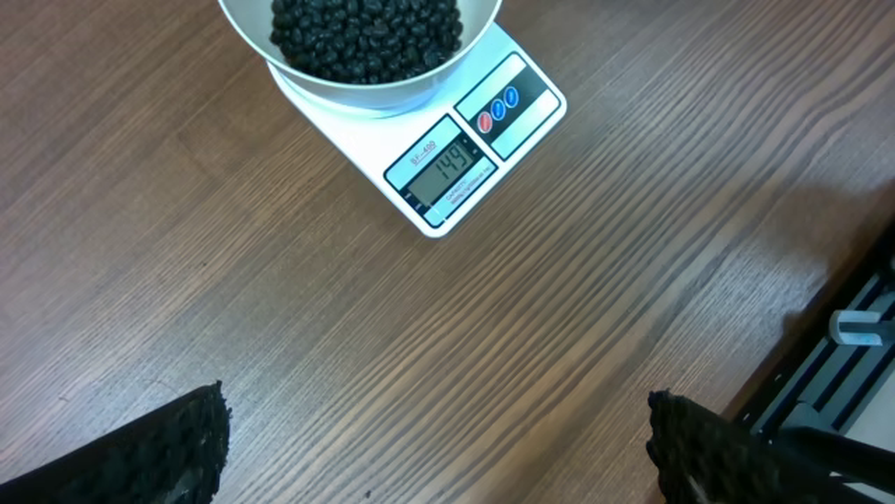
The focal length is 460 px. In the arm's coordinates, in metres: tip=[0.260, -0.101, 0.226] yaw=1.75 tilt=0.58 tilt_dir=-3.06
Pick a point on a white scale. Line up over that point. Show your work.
White scale: at (437, 153)
Going straight down, the gripper lands at: (427, 338)
Error right in the picture ~ 0.006 m
Error up in the picture ~ 0.132 m
Picture right, in the arm's axes = (cos(yaw), sin(yaw)) = (cos(1.75), sin(1.75)) = (-0.178, 0.984)
Picture up, in the arm's axes = (-sin(yaw), cos(yaw)) = (-0.984, -0.178)
Move = error right * picture right + error up * picture up = 0.006 * (-0.178, 0.984) + 0.132 * (-0.984, -0.178) = (-0.131, -0.018) m
Target = tip + move = (0.260, -0.101) + (-0.131, -0.018) = (0.129, -0.119) m
Length of the move = sqrt((-0.131)**2 + (-0.018)**2) = 0.132 m
Lined up already (within 0.02 m)? 0.132 >= 0.02, so no
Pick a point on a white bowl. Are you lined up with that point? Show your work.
White bowl: at (378, 93)
Going straight down, the gripper lands at: (427, 338)
Error right in the picture ~ -0.030 m
Error up in the picture ~ 0.142 m
Picture right, in the arm's axes = (cos(yaw), sin(yaw)) = (cos(1.75), sin(1.75)) = (-0.178, 0.984)
Picture up, in the arm's axes = (-sin(yaw), cos(yaw)) = (-0.984, -0.178)
Move = error right * picture right + error up * picture up = -0.030 * (-0.178, 0.984) + 0.142 * (-0.984, -0.178) = (-0.134, -0.055) m
Target = tip + move = (0.260, -0.101) + (-0.134, -0.055) = (0.126, -0.156) m
Length of the move = sqrt((-0.134)**2 + (-0.055)**2) = 0.145 m
Lined up (within 0.02 m)? 0.145 >= 0.02, so no
